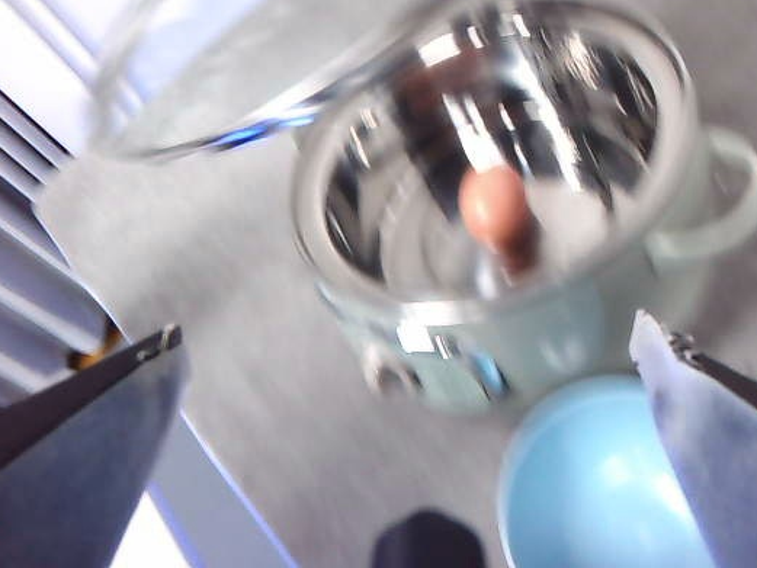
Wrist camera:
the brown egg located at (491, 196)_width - 4.0 cm.
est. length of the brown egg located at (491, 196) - 5.8 cm.
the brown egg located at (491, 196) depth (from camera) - 39.5 cm.
